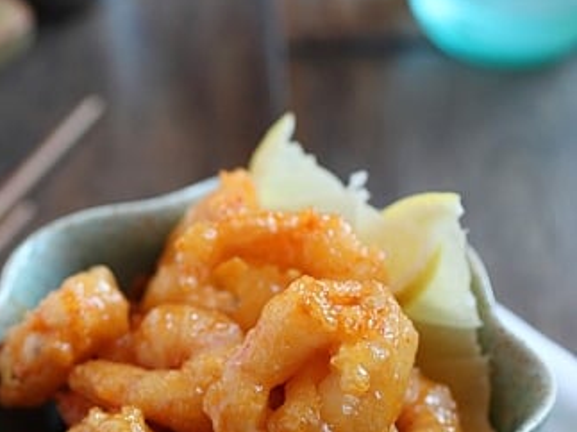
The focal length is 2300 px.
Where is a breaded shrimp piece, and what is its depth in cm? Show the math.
Location: (261, 250)
Endpoints: (158, 265), (381, 250)
Apparent size = √((381 - 158)² + (265 - 250)²) = 224 px
True size ≈ 5.4 cm
Distance from the camera = focal length × true size / apparent size = 2300 × 5.4 / 224 = 55.4 cm
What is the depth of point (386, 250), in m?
0.559
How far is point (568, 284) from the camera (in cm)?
69.7
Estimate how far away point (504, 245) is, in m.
0.713
